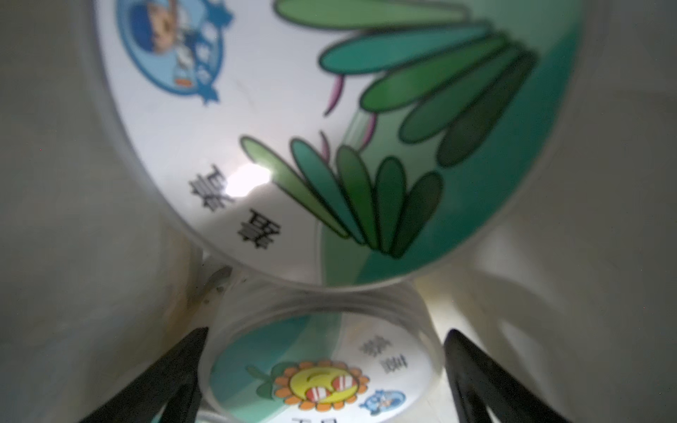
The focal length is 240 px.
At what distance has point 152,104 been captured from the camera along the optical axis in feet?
0.16

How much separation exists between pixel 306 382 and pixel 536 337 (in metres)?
0.10

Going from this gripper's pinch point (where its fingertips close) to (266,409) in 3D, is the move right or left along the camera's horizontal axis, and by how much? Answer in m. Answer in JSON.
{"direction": "left", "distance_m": 0.023}

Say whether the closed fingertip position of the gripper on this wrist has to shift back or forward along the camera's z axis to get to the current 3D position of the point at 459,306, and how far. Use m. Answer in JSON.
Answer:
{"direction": "forward", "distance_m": 0.025}

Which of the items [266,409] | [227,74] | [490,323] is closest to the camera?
[227,74]

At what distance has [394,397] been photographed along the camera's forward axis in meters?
0.09

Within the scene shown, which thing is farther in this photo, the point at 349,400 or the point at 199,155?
the point at 349,400

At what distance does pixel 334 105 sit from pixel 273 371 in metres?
0.08

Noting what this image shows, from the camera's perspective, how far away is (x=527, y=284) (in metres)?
0.10

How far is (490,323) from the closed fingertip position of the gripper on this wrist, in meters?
0.08

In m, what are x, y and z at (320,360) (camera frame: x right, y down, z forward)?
(-0.003, 0.046, 0.077)

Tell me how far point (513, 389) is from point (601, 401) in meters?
0.06

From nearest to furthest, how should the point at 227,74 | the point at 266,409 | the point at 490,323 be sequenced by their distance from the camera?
the point at 227,74 < the point at 266,409 < the point at 490,323

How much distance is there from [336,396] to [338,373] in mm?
12

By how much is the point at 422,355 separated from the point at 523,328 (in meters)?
0.06

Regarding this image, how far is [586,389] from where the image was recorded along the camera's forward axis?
0.299ft

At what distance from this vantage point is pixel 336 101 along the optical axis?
5.1 cm

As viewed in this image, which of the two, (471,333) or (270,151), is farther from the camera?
(471,333)

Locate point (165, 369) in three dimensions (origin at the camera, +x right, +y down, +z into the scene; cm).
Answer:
(-4.9, 4.6, 7.2)

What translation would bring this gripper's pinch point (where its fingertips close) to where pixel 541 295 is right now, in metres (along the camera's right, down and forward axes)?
(0.088, -0.017, 0.003)

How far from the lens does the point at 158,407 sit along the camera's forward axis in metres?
0.07

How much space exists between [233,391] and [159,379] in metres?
0.02

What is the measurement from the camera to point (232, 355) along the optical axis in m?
0.07

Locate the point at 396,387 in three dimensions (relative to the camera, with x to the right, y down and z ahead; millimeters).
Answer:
(24, 60, 84)

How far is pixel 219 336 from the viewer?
0.07m

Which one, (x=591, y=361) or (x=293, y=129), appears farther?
(x=591, y=361)

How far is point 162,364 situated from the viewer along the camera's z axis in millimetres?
73
